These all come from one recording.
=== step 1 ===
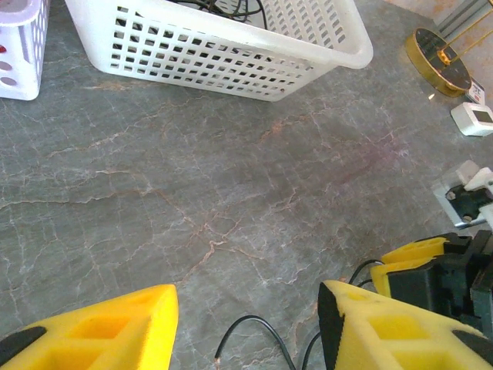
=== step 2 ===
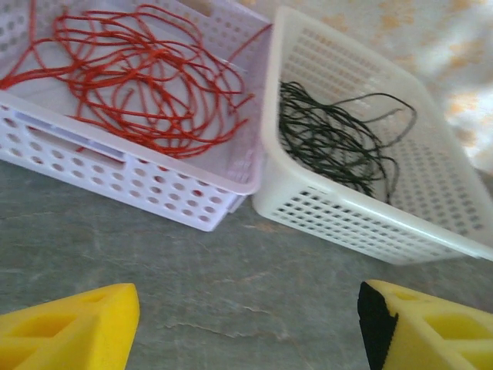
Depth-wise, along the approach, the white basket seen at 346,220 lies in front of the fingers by 16.0 cm.
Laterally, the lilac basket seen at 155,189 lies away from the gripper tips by 7.1 cm to the left.
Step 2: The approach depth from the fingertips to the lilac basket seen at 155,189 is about 14.0 cm.
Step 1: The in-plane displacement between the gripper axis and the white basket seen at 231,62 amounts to 1.4 cm to the left and 5.5 cm up.
